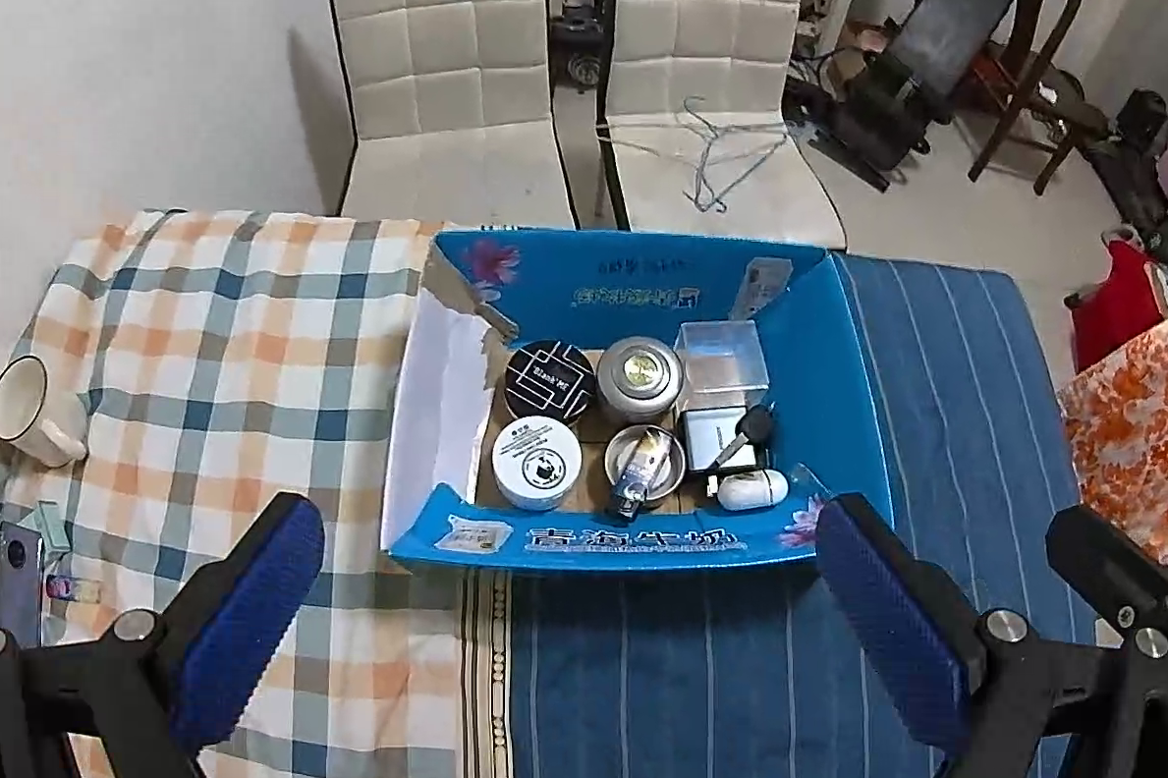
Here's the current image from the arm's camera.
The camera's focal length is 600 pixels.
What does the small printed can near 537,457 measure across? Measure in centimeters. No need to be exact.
7 cm wide.
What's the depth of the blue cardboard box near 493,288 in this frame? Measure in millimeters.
Approximately 513 mm.
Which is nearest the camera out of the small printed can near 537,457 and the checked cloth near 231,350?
The small printed can is closer to the camera.
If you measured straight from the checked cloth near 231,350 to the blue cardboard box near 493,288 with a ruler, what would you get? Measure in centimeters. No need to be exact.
About 28 cm, straight-line.
